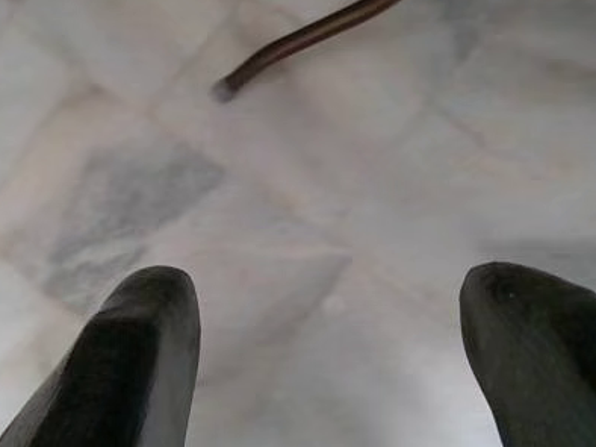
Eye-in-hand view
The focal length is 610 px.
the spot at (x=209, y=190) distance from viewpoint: 29 inches
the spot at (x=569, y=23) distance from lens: 32 inches
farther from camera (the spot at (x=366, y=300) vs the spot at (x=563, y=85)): the spot at (x=563, y=85)
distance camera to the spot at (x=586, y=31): 32 inches
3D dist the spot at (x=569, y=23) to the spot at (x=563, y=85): 4 inches
